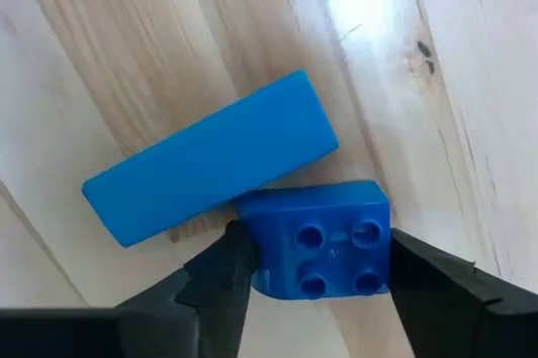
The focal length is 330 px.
<question>Starting at the gripper's fingertips, how far do you go along each camera axis (x right, y up, z backward) to get to the long blue bar? Answer in cm as x, y, z.</question>
<answer>[-3.2, 2.1, 2.2]</answer>
